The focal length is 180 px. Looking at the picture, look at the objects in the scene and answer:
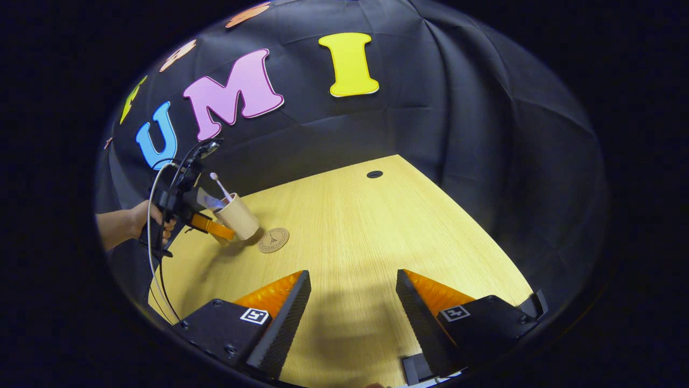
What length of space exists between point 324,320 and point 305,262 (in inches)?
5.34

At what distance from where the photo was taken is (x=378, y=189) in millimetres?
478

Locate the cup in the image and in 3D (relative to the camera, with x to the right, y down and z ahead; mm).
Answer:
(237,219), at (-236, 49, 322)

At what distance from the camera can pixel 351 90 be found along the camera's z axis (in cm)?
46.4

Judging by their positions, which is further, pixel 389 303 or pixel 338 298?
pixel 338 298

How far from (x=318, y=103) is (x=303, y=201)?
0.369 m

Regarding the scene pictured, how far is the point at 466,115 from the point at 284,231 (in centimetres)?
69.4

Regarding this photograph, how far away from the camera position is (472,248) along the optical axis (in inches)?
9.10

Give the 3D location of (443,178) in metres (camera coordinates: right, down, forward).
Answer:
(0.395, -0.095, 0.613)

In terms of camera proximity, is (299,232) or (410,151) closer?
(299,232)

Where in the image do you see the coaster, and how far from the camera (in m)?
(273,240), 0.379 m

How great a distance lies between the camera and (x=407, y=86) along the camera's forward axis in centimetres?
45.6

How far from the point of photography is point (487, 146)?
407 millimetres

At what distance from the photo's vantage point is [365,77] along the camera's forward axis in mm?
433

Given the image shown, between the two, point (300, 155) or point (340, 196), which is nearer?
point (340, 196)

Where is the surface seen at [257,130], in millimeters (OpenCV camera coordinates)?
(-308, -271, 508)

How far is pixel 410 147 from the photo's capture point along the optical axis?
2.029ft

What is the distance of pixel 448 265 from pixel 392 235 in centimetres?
12.8

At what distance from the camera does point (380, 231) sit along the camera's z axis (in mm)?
336
